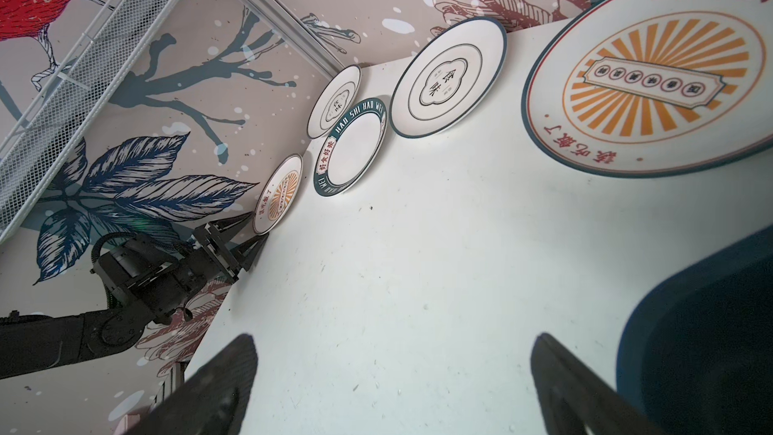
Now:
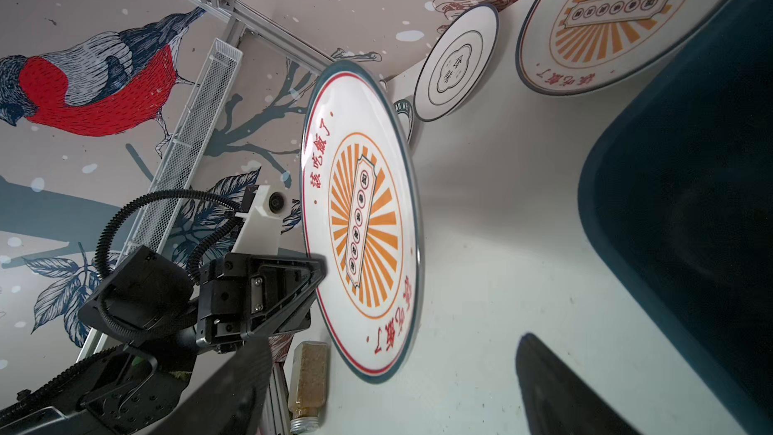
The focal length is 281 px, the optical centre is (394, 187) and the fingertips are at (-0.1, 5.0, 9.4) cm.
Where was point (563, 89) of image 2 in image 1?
[574, 159]
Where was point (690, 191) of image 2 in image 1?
[724, 368]
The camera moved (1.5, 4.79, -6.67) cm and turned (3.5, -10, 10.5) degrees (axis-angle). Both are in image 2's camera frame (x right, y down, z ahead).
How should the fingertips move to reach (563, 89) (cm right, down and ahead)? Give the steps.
Match in image 1: (574, 159)
Lens distortion: small
With the camera's turn undone = (574, 159) rotated by (-3.5, 10, -10.5) degrees = (642, 132)
Disparity in x = 642 − 563 = 79 px
Pixels from centre = 642 − 394 = 248 px
Depth = (focal length × move right − pixels from centre × move ahead) / disparity = (281 × 1.5 − 248 × (-6.67)) / 79 = (421.5 − (-1654.16)) / 79 = 2075.66 / 79 = 26.3 cm
Right of the camera ≈ 15.9 cm
Down from the camera ≈ -8.6 cm
From the fingertips = (right, down, depth) − fingertips = (15.9, -8.6, 26.3) − (-0.1, 5.0, 9.4) = (16.0, -13.6, 16.9) cm
Would closing now pinch that exact spot? no
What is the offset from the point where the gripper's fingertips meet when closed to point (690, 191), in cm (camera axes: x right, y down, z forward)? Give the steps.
Match in image 1: (724, 368)
Lens distortion: small
With the camera's turn undone = (724, 368) rotated by (-3.5, 10, -10.5) degrees = (938, 361)
Disparity in x = 938 − 690 = 248 px
Pixels from centre = 938 − 394 = 544 px
Depth = (focal length × move right − pixels from centre × move ahead) / disparity = (281 × 1.5 − 544 × (-6.67)) / 248 = (421.5 − (-3628.48)) / 248 = 4049.98 / 248 = 16.3 cm
Right of the camera = (x − centre x) × depth / focal length = (690 − 394) × 16.3 / 281 = 17.2 cm
Down from the camera = (y − centre y) × depth / focal length = (191 − 187) × 16.3 / 281 = 0.2 cm
From the fingertips = (right, down, depth) − fingertips = (17.2, 0.2, 16.3) − (-0.1, 5.0, 9.4) = (17.3, -4.8, 6.9) cm
Would closing now pinch that exact spot? no
